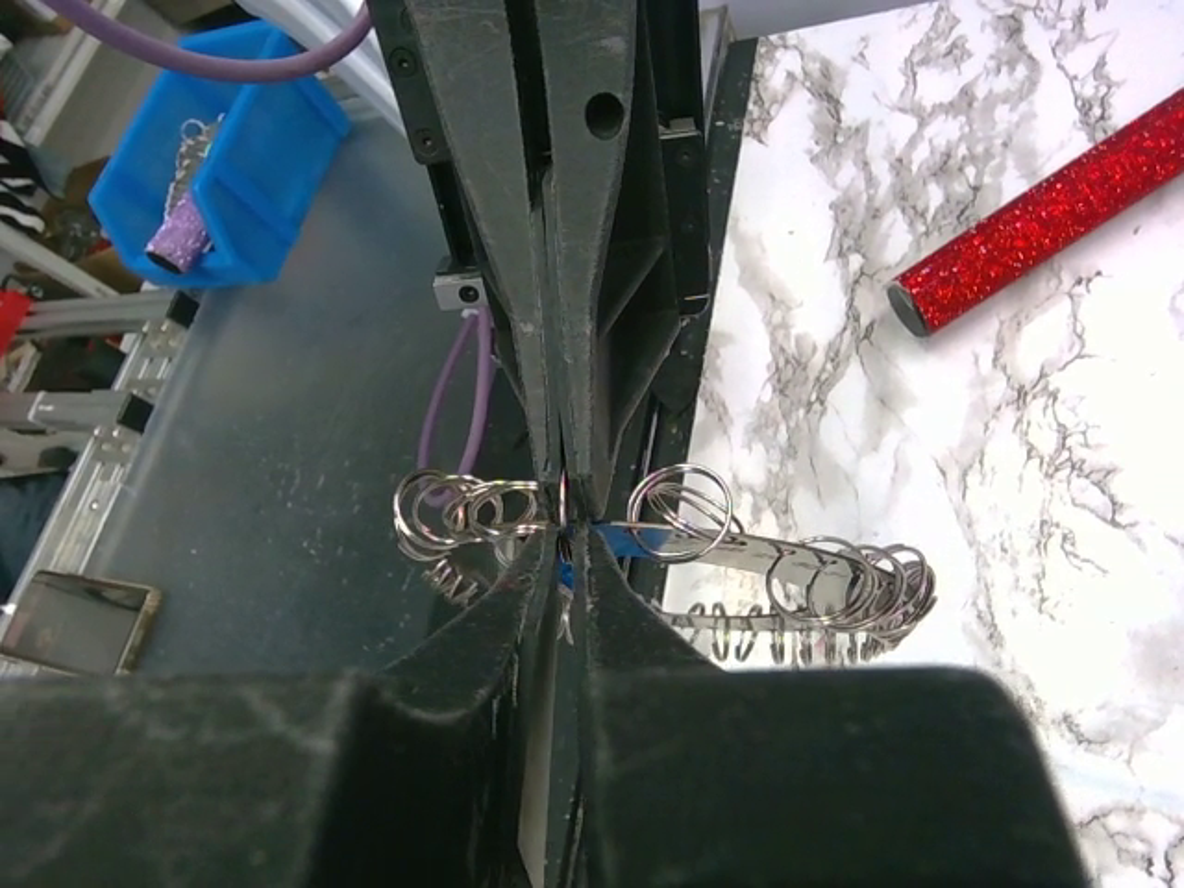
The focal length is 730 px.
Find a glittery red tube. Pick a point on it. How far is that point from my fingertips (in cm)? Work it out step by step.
Where the fingertips would meet: pixel (567, 544), depth ≈ 14.9 cm
Glittery red tube: pixel (1129, 165), depth ≈ 38.1 cm
Forward = object depth − fingertip depth = 38.1 − 14.9 = 23.2 cm
Right of the fingertips ≈ 28.9 cm
Down from the fingertips ≈ -17.0 cm
Straight-line distance = √(forward² + right² + down²) = √(23.2² + 28.9² + (-17.0)²) = 40.8 cm
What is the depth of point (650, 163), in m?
0.17
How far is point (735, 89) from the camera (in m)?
0.57
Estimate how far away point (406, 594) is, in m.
0.49
